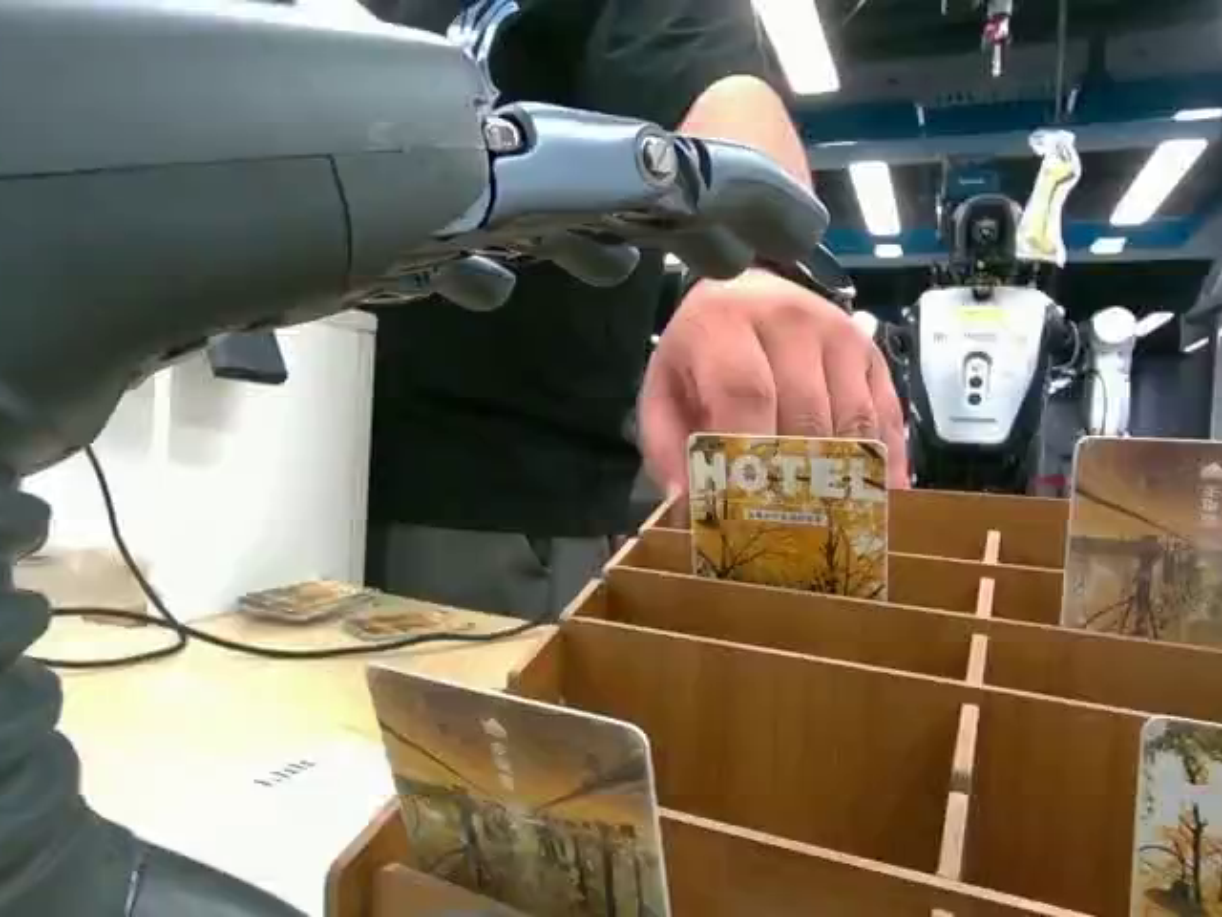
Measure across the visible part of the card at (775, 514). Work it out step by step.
True span ≈ 5.4 cm
Opposite edges: (689, 511), (886, 519)
Apparent span = √((886 - 689)² + (519 - 511)²) = 197 px
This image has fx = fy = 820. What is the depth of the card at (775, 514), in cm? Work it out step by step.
Depth = focal length · true span / apparent span = 820 · 5.4 / 197 = 22.5 cm
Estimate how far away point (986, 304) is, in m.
2.007
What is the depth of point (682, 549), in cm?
25.0
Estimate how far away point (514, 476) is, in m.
0.793
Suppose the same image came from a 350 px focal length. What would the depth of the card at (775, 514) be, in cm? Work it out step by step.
Depth = focal length · true span / apparent span = 350 · 5.4 / 197 = 9.6 cm
